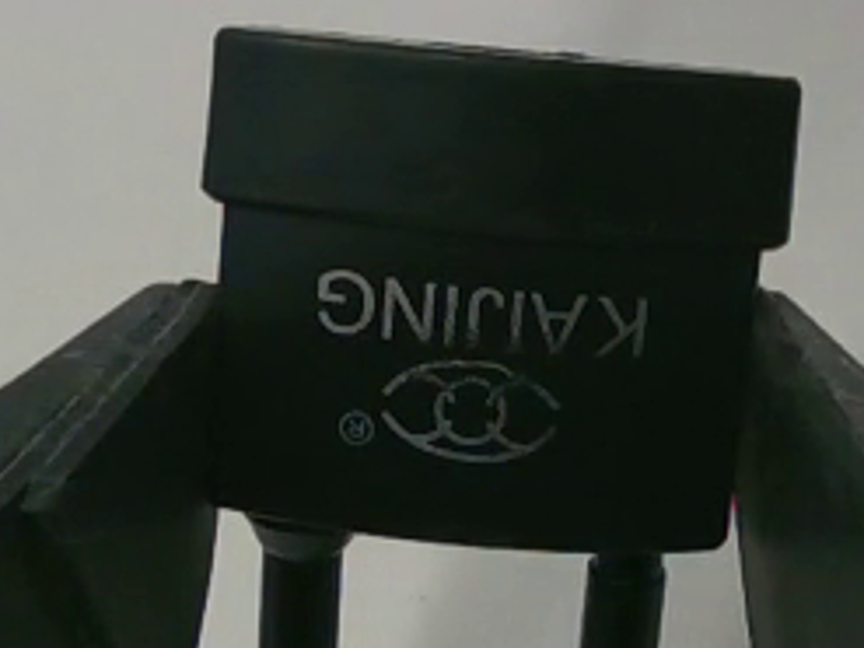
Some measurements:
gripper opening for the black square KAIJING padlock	2.0in.
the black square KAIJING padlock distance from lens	5.1in.
